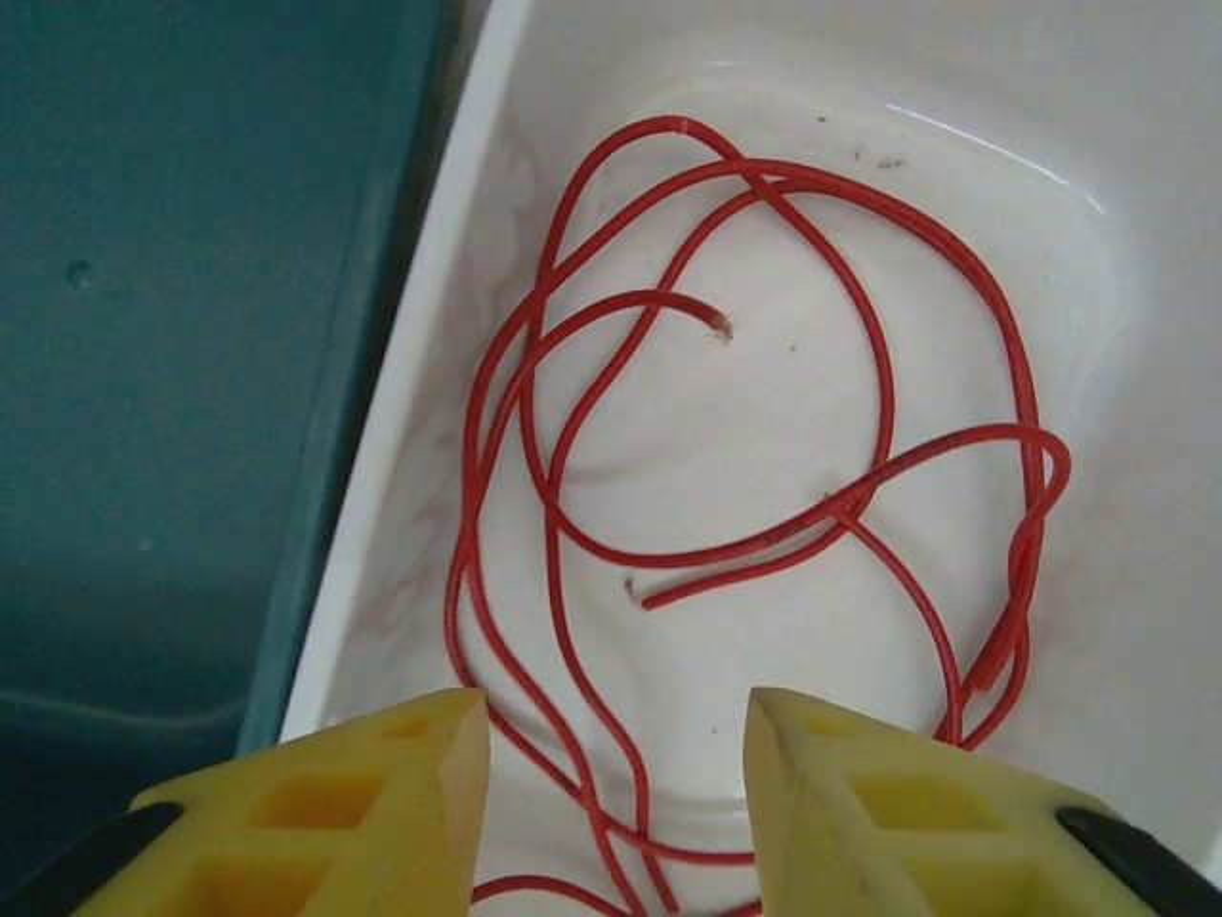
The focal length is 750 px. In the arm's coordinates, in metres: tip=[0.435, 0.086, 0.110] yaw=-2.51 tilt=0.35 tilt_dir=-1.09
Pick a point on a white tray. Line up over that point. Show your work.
White tray: pixel (1146, 287)
Where the gripper would land: (596, 555)
Gap right in the image: about 0.122 m
Gap up in the image: about 0.064 m
Image right, in the arm's axes = (cos(yaw), sin(yaw)) = (cos(-2.51), sin(-2.51)) = (-0.807, -0.590)
Image up, in the arm's axes = (-sin(yaw), cos(yaw)) = (0.590, -0.807)
Move = gap right * image right + gap up * image up = 0.122 * (-0.807, -0.590) + 0.064 * (0.590, -0.807) = (-0.061, -0.124) m
Goal = tip + move = (0.435, 0.086) + (-0.061, -0.124) = (0.374, -0.038) m
Distance to move = sqrt((-0.061)^2 + (-0.124)^2) = 0.138 m
Lined up before moving (within 0.02 m)? 0.138 >= 0.02, so no
